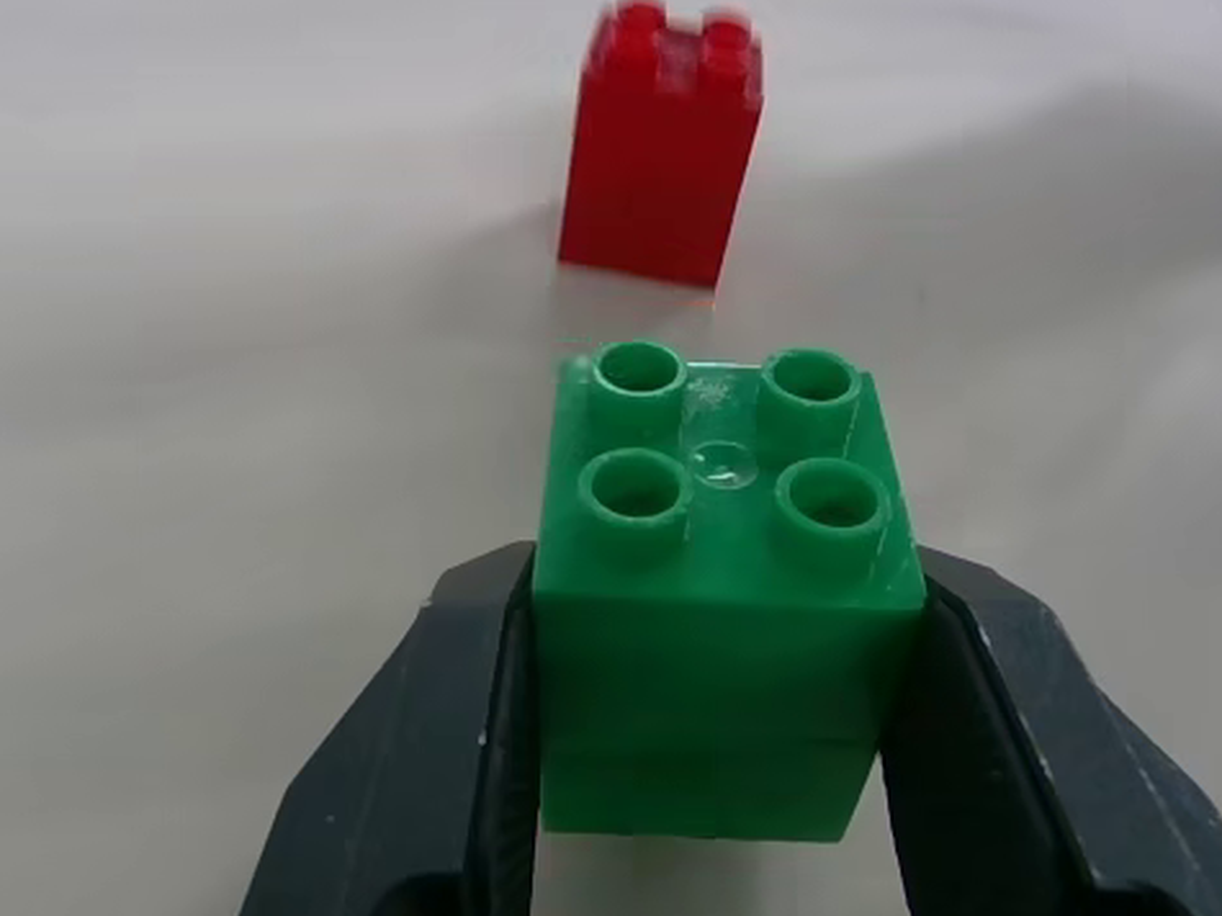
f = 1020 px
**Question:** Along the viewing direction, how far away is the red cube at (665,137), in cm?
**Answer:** 18.0 cm

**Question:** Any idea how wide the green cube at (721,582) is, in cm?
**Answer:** 3.2 cm

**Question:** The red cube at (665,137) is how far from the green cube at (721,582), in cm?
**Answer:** 12.2 cm

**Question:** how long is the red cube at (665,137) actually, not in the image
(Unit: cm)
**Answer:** 4.6 cm

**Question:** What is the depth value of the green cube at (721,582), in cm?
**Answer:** 8.2 cm

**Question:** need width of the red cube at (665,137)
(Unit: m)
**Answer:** 0.031 m

